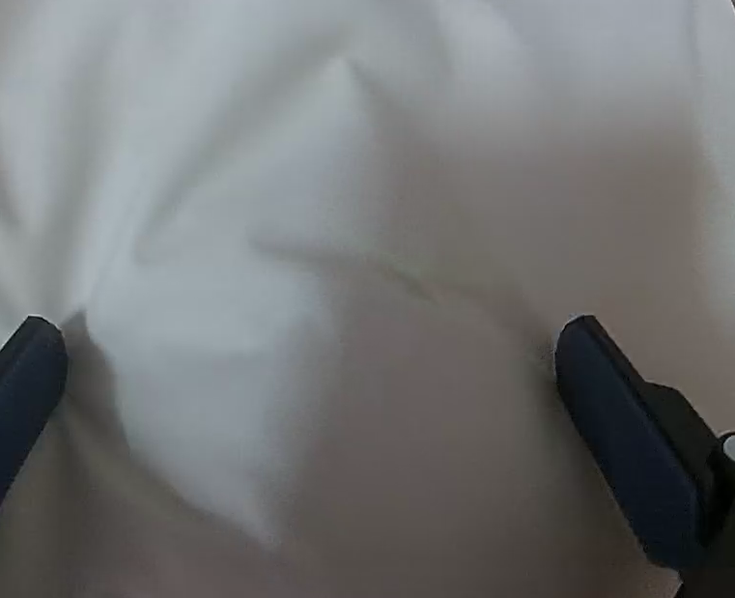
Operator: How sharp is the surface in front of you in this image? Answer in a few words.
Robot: Soft and rather blurry
Operator: Please determine how far apart the spot located at x=162, y=24 and the spot at x=242, y=20 are. Give it in centimetres. No need to be exact. Tell me briefly.
Robot: Roughly 2 cm.
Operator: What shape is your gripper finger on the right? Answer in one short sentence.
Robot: It is long and narrow with a blunt, rounded tip.
Operator: How far does the spot at x=594, y=480 lie from the point of view of this shot? Give it in centimetres. No need to be exact. Tell me briefly.
Robot: 11 cm or so.
Operator: What's the camera depth reading for the spot located at x=162, y=24? Give it in centimetres. No need to be exact. Tell me briefly.
Robot: Maybe 13 cm.
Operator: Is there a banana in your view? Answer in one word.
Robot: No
